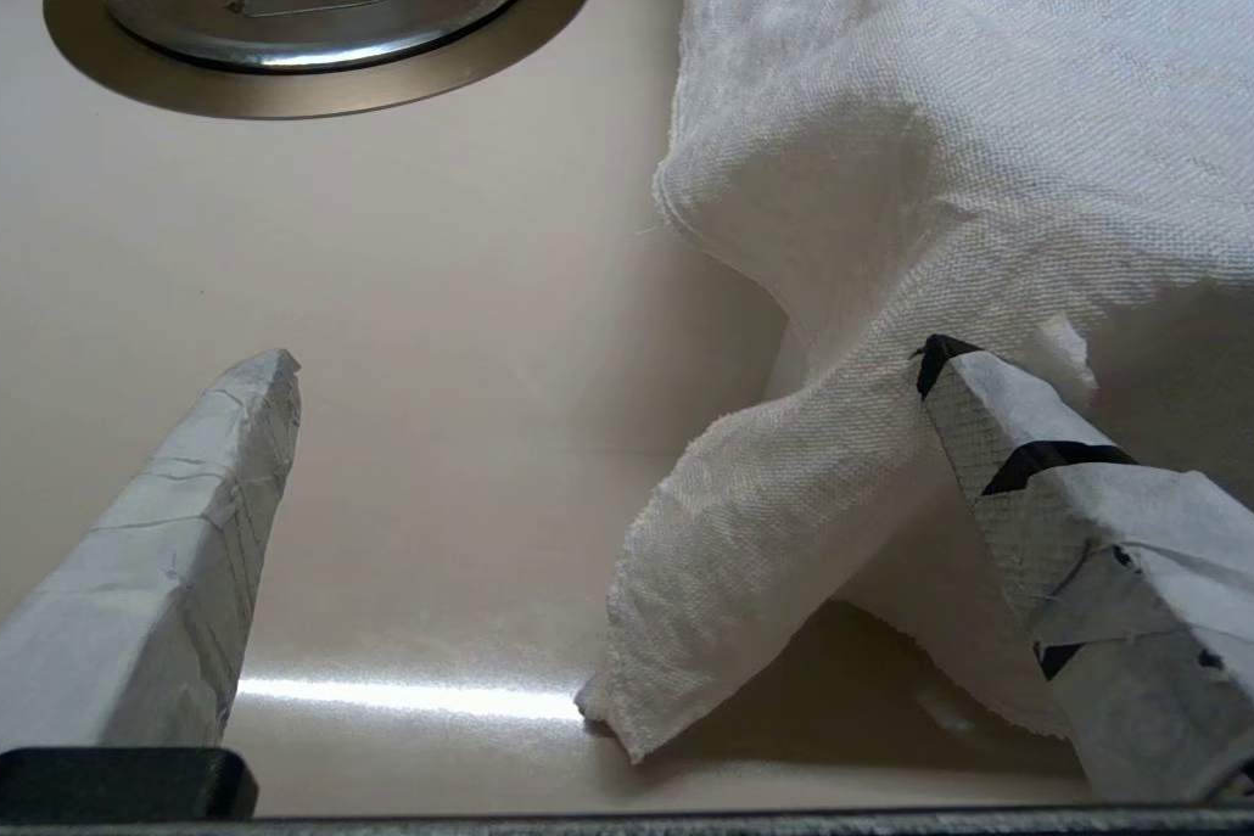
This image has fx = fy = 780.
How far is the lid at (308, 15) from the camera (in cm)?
36.7
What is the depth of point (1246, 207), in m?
0.104
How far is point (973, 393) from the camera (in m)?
0.096
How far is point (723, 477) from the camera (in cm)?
14.9
